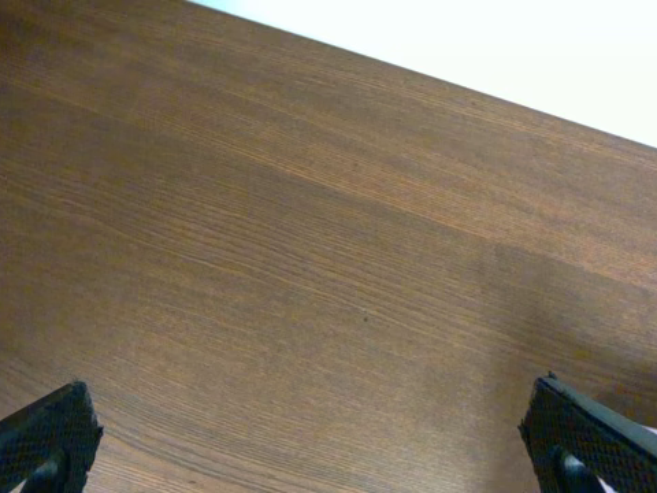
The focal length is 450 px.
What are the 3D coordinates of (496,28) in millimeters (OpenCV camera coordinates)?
(145, -189, 387)

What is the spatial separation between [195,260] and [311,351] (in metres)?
0.131

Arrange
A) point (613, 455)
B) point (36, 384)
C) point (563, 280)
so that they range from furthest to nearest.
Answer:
point (563, 280) → point (36, 384) → point (613, 455)

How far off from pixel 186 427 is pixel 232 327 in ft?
0.290

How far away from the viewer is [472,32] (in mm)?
399

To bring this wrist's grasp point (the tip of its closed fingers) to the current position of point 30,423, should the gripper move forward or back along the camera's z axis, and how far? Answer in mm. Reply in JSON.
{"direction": "back", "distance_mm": 22}

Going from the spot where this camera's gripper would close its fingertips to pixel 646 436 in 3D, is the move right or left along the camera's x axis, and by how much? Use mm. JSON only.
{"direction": "right", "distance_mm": 53}

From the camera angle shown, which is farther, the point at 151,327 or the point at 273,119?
the point at 273,119

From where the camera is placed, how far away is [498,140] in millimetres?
450

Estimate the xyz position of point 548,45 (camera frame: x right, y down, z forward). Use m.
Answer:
(0.190, -0.174, 0.388)

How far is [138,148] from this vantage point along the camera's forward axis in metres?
0.415

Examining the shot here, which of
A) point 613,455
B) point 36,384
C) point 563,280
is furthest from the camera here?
point 563,280

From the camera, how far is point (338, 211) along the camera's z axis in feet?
1.369

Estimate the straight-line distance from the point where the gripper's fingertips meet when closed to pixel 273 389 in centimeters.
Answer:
29.6

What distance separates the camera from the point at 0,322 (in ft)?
1.207

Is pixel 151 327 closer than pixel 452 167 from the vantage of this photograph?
Yes

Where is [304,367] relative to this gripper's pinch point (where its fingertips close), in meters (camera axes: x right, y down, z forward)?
(-0.017, 0.070, 0.286)

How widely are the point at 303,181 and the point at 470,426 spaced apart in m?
0.263

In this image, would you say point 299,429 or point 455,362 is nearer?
point 299,429

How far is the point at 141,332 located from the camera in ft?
1.235

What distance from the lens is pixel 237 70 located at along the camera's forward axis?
443mm

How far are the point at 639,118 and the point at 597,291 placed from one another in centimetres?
17.4

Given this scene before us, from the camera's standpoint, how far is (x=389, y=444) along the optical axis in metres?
0.373

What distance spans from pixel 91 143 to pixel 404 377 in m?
0.360

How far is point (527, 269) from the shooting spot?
1.378ft

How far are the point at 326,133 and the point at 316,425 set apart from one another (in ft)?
0.879

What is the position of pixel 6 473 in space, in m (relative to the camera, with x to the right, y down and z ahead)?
(-0.050, 0.035, 0.067)
